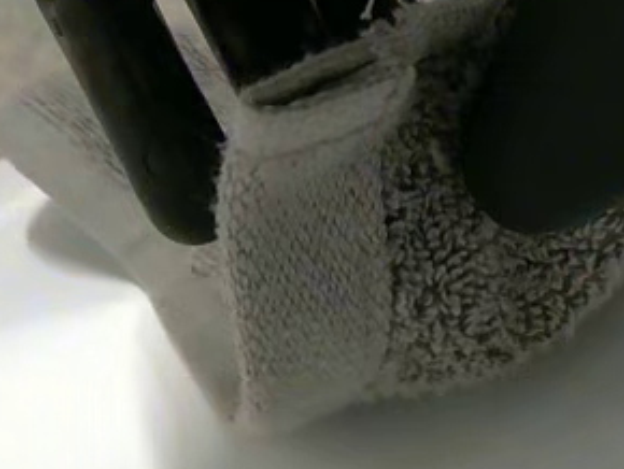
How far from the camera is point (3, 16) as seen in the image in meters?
0.59

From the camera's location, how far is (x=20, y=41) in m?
0.60

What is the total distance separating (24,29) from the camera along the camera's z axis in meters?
0.60

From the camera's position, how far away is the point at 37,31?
60.4 centimetres
